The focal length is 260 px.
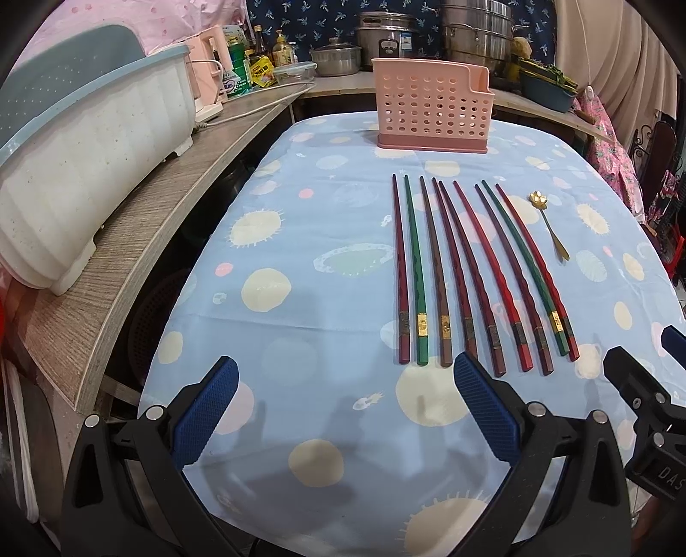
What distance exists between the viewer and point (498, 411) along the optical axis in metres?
0.068

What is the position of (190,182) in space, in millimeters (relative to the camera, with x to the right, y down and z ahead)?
(-177, -110, 253)

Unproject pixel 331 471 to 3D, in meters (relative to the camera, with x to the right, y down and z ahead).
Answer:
(-0.008, 0.121, 0.133)

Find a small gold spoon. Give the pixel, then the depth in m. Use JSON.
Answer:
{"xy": [551, 225], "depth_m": 0.239}

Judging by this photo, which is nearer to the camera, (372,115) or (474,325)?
(474,325)

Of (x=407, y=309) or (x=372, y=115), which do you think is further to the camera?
(x=372, y=115)

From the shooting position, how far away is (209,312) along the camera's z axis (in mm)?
218

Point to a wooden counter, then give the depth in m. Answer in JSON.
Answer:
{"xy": [142, 240], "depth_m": 0.197}

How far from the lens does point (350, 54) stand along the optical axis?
0.669 metres

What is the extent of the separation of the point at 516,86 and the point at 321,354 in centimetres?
104.9

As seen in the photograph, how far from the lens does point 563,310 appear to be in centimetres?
17.2

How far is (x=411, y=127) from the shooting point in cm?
34.2

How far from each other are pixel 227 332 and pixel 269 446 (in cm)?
10.1

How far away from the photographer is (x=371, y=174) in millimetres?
325

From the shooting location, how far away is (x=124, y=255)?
18.8 cm

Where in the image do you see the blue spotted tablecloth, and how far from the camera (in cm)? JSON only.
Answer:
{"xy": [300, 266], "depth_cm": 24.0}

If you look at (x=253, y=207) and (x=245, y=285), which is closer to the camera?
(x=245, y=285)

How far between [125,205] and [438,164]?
0.440m

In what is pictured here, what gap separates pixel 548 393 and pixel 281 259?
0.854 ft

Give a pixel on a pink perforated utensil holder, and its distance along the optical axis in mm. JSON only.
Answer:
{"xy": [431, 112], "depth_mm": 315}

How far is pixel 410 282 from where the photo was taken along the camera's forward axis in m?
0.217
